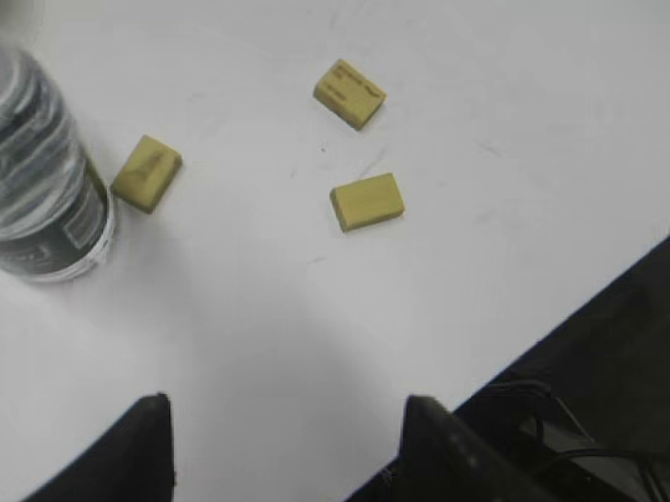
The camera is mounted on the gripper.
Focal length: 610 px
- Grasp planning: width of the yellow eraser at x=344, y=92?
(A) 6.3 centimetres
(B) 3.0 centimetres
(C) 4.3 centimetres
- B
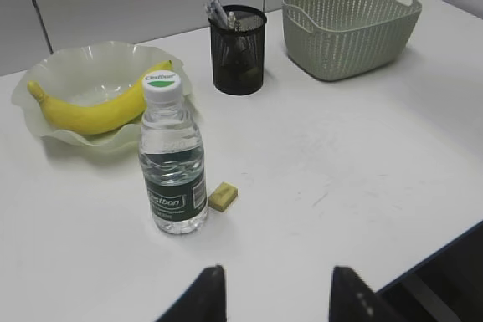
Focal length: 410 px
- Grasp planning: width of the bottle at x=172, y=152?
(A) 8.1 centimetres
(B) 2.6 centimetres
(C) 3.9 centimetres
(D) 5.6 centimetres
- D
